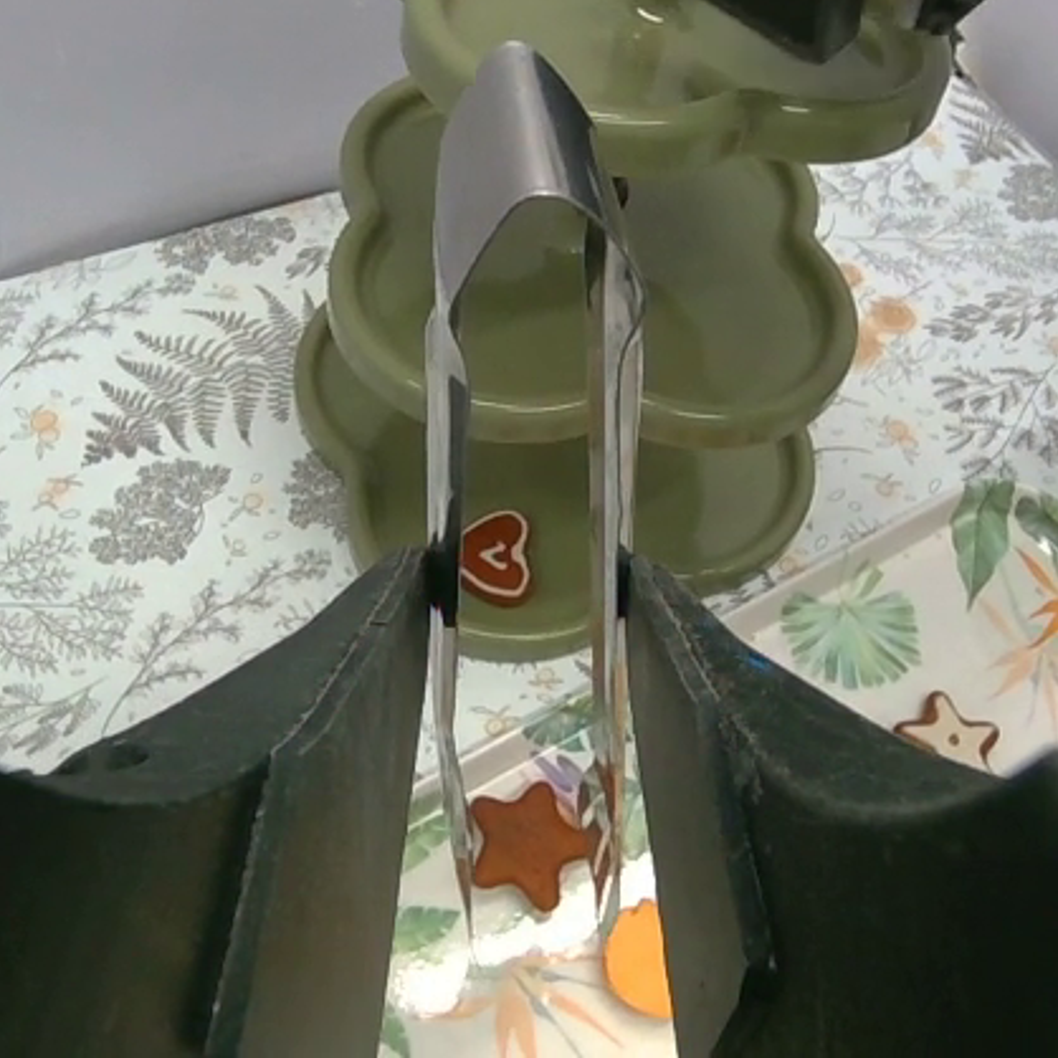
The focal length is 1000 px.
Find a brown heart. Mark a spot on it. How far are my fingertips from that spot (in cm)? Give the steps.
Where the fingertips would meet: at (527, 580), depth ≈ 14.9 cm
Brown heart: at (497, 575), depth ≈ 47.7 cm
Ahead = object depth − fingertip depth = 47.7 − 14.9 = 32.8 cm
Right of the fingertips ≈ -1.8 cm
Down from the fingertips ≈ 3.8 cm
Total distance = √(ahead² + right² + down²) = √(32.8² + (-1.8)² + 3.8²) = 33.1 cm
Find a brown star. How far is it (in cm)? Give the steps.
Position in the image: (525, 854)
Opposite edges: (525, 791), (533, 905)
Apparent size = √((533 − 525)² + (905 − 791)²) = 114 px
Physical size ≈ 4.4 cm
Distance from the camera = focal length × physical size ÷ apparent size = 1000 × 4.4 ÷ 114 = 38.6 cm
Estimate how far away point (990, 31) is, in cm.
79.0
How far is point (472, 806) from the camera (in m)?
0.411
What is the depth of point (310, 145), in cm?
59.8
